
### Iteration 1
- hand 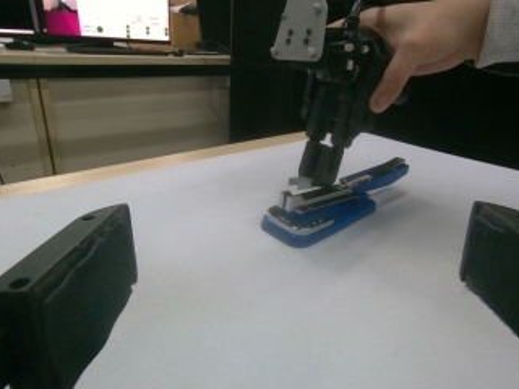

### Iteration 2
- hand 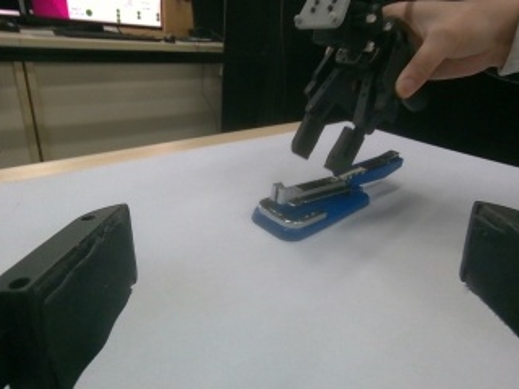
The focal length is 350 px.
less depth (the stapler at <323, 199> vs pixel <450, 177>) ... the stapler at <323, 199>
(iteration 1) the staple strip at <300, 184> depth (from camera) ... 33 cm
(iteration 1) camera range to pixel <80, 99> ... 139 cm
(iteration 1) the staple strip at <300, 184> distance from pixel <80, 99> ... 135 cm
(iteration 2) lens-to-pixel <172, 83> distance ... 162 cm
